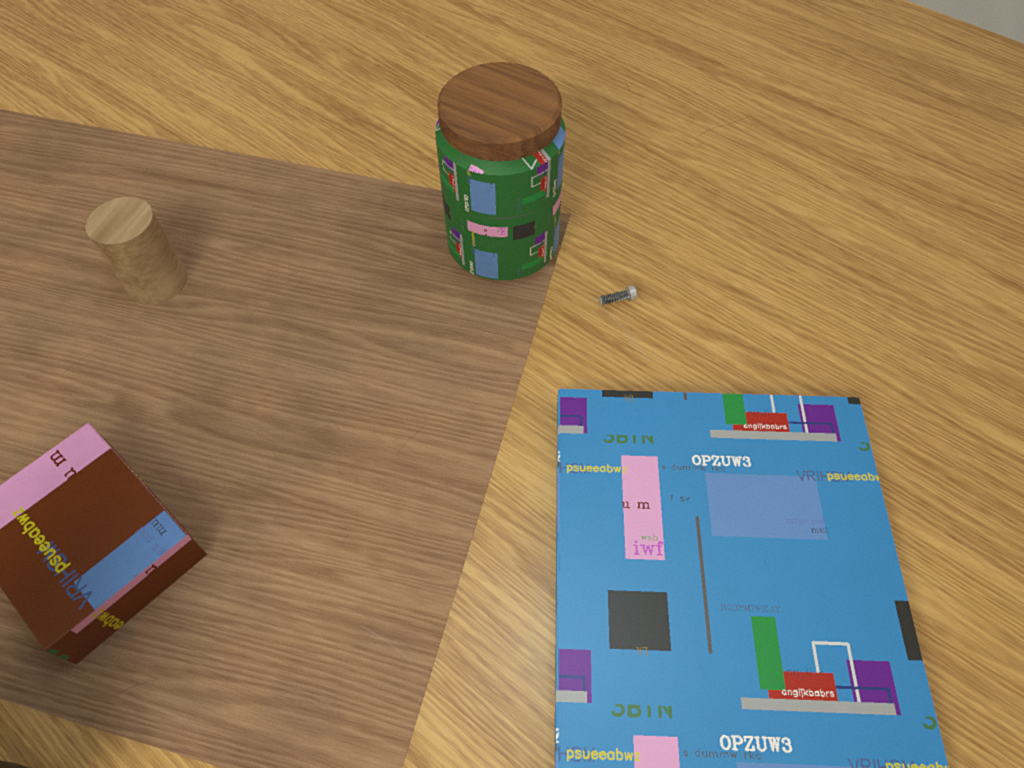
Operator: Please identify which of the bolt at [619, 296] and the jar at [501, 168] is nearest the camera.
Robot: The jar
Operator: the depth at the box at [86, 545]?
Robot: 34.9 centimetres
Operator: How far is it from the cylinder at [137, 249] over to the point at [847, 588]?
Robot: 41.2 centimetres
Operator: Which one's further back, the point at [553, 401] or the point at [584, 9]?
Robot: The point at [584, 9]
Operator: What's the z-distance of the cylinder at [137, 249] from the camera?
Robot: 42.5 centimetres
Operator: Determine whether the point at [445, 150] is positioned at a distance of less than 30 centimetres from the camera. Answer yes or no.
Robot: No
